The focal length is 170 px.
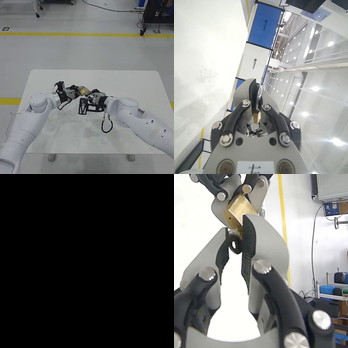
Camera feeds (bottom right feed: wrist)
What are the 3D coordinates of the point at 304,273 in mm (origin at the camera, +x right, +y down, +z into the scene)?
(675, 160, 2891)

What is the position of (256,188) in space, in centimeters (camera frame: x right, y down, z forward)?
(-0.1, -6.0, 13.8)

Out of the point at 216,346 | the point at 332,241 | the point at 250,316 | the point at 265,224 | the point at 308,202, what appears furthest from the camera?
the point at 332,241

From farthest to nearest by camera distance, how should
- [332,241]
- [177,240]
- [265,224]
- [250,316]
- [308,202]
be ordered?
1. [332,241]
2. [308,202]
3. [250,316]
4. [177,240]
5. [265,224]

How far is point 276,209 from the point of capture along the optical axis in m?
2.15

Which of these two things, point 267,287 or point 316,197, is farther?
point 316,197

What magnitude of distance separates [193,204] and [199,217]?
0.03m

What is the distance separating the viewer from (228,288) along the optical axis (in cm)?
38.4

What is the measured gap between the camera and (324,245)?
12.507ft

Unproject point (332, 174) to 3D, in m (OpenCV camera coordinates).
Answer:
(1.278, -1.513, 3.013)

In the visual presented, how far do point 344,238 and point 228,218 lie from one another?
5770mm

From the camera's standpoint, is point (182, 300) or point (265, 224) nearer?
point (182, 300)

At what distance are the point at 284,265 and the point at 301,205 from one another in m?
2.90

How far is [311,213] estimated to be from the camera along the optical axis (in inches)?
125.72

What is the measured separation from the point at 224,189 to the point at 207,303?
97mm

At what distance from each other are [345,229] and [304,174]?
10.431 feet

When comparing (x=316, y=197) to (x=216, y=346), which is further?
(x=316, y=197)

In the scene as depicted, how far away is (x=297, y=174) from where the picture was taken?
8.717ft

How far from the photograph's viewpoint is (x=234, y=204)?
136mm

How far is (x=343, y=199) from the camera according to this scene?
3346 mm

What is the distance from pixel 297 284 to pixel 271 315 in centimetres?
264.7

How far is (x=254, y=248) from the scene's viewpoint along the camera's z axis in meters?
0.10

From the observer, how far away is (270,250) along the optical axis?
99mm
